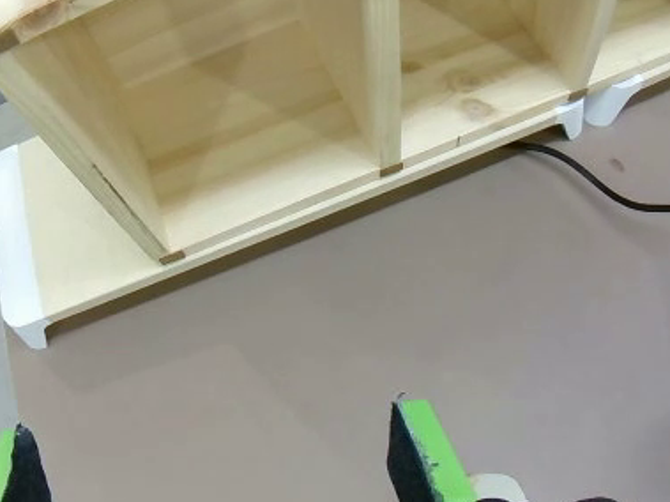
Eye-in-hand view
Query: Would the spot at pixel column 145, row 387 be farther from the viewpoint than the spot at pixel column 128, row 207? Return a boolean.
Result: true
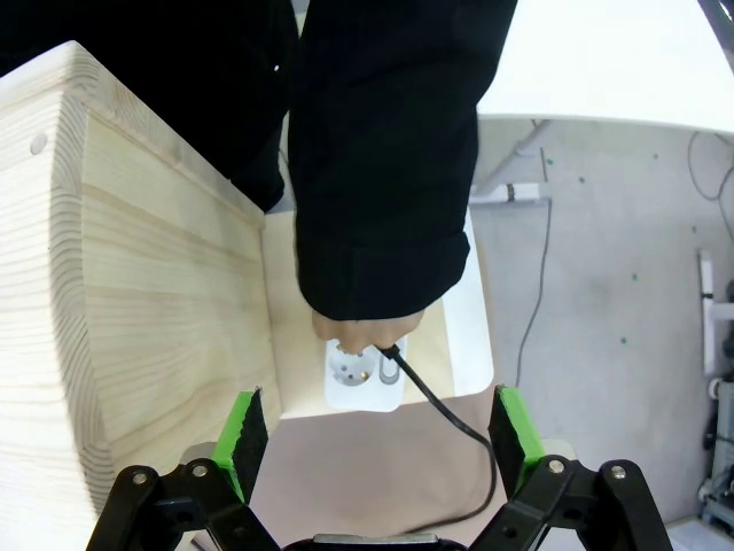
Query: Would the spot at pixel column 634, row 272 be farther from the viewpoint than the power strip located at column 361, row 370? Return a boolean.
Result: true
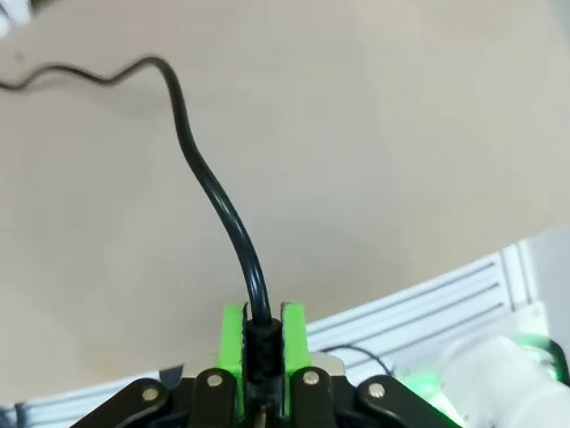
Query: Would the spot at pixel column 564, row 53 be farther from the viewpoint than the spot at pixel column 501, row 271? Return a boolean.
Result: false
